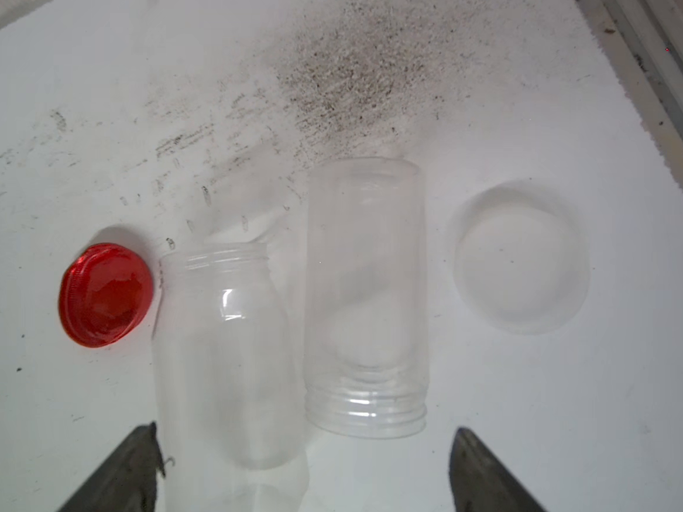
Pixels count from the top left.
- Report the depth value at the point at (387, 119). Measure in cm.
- About 25.3 cm from the camera.
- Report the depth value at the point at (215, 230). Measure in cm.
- About 25.5 cm from the camera.
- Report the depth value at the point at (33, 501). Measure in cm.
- About 25.3 cm from the camera.
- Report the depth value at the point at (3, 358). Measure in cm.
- About 26.1 cm from the camera.
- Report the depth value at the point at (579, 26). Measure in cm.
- About 25.0 cm from the camera.
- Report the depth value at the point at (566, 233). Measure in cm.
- About 24.2 cm from the camera.
